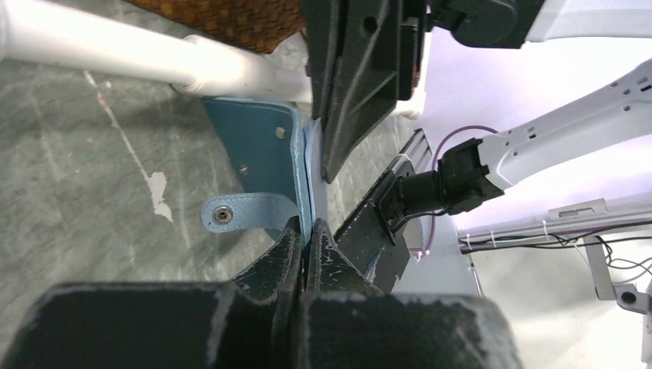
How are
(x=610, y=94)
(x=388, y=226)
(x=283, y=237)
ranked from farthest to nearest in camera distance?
(x=388, y=226) > (x=610, y=94) > (x=283, y=237)

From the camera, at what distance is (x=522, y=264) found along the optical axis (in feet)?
3.065

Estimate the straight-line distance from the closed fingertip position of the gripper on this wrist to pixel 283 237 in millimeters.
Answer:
34

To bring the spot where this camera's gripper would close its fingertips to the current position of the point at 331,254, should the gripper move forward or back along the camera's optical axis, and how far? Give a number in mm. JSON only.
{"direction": "back", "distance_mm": 50}

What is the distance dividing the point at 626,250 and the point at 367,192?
24.27 inches

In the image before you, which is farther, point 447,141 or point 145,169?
point 447,141

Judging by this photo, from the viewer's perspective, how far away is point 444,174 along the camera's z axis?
476mm

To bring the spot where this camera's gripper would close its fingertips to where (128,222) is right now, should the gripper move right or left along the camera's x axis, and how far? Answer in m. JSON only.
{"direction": "left", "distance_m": 0.108}

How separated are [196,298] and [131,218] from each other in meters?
0.189

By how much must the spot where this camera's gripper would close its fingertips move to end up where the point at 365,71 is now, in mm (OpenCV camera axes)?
(29, -82, 37)

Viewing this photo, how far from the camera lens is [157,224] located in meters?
0.205

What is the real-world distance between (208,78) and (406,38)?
11.7 cm

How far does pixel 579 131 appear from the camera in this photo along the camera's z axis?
0.358 metres

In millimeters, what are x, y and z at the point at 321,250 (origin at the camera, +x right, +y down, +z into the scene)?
(-1, 20, 102)

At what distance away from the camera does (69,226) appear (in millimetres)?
167

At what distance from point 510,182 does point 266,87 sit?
1.127 feet

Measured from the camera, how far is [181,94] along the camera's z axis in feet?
0.796

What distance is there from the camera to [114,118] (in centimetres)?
19.9

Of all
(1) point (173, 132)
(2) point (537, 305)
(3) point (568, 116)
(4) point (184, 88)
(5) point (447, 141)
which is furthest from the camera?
(2) point (537, 305)

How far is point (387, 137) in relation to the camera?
57.7 cm

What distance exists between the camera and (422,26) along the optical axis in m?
0.192

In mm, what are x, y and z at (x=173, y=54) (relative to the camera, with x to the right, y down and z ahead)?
(-80, -70, 175)

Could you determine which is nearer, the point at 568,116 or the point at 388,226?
the point at 568,116

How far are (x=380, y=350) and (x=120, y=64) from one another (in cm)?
17.7

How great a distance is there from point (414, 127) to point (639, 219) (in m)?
0.468

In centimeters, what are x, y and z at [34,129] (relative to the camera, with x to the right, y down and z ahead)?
(-14.6, -2.9, 16.5)

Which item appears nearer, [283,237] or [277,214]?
[283,237]
